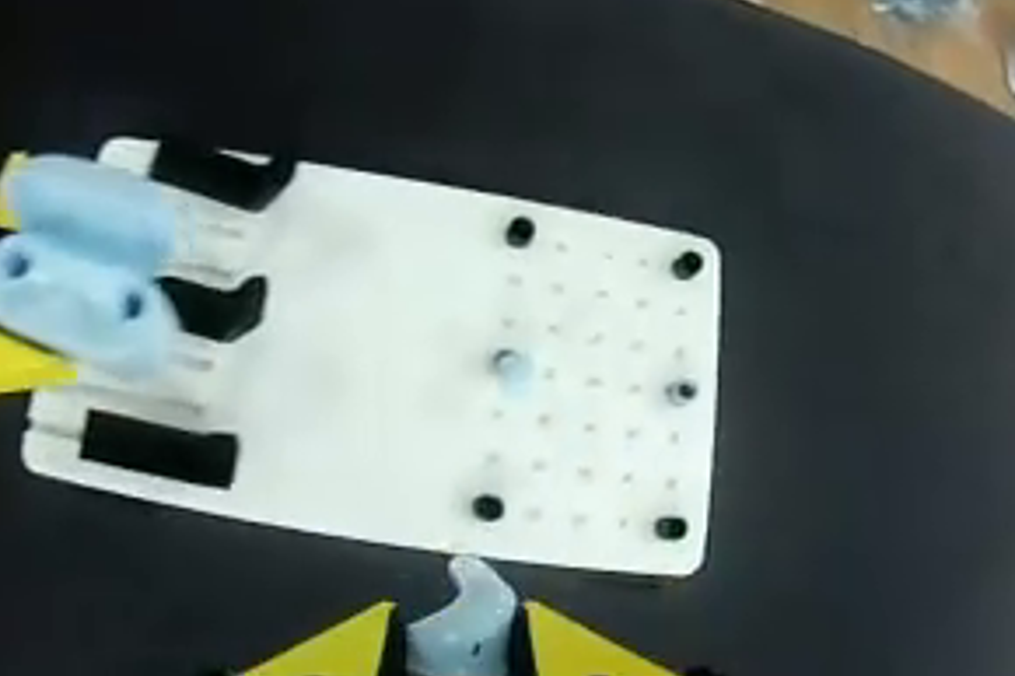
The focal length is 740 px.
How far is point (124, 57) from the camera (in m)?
0.33
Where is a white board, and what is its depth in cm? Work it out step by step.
Location: (365, 404)
Endpoints: (357, 536), (416, 184)
Size in pixels = √((416 − 357)² + (536 − 184)²) = 357 px
True size ≈ 15.5 cm
Distance = focal length × true size / size in pixels = 740 × 15.5 / 357 = 32.1 cm
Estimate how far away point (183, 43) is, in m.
0.33
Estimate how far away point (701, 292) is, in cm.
33.9
